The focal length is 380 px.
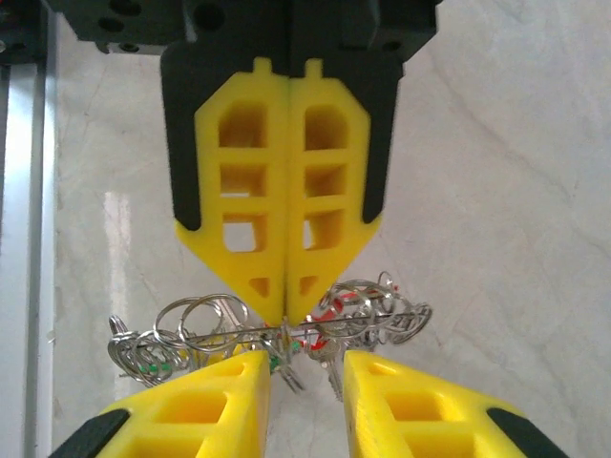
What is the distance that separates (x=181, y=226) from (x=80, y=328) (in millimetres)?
242

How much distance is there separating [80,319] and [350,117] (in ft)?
0.887

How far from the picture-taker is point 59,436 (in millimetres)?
248

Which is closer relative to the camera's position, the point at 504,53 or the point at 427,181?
the point at 427,181

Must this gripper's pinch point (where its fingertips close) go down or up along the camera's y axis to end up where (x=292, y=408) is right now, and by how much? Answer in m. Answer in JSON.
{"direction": "down", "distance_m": 0.092}

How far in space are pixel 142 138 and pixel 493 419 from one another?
1.072 ft

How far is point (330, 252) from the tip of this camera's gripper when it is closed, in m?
0.030

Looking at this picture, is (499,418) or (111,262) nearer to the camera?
(499,418)

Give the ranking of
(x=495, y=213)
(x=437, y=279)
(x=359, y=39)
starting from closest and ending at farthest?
(x=359, y=39) < (x=437, y=279) < (x=495, y=213)

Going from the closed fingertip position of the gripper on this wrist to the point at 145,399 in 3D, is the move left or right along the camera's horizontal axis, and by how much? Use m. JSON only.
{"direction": "left", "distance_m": 0.030}

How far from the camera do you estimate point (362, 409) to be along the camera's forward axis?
0.067 m

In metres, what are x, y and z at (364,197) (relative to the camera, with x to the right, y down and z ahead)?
(0.015, -0.008, 0.091)

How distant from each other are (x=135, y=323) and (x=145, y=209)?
3.53 inches

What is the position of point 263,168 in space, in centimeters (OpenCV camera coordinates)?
(-0.8, -1.4, 8.4)

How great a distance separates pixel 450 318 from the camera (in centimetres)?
29.4

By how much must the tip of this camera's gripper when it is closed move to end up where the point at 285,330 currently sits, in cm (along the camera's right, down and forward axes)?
(-0.6, -0.8, 0.7)

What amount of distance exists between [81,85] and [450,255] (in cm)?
35.3

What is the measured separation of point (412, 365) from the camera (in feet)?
0.920

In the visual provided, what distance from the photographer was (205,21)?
75 mm

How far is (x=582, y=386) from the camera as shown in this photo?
0.938 ft

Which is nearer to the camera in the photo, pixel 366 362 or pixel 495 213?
pixel 366 362

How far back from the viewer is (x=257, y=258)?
3.49 inches

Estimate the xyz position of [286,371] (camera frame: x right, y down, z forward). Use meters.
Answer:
(-0.010, 0.101, 0.267)

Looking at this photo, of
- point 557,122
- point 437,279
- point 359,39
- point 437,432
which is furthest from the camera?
point 557,122

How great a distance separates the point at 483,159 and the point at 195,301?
0.278 meters

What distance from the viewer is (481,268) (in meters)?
0.308

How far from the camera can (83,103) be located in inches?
12.80
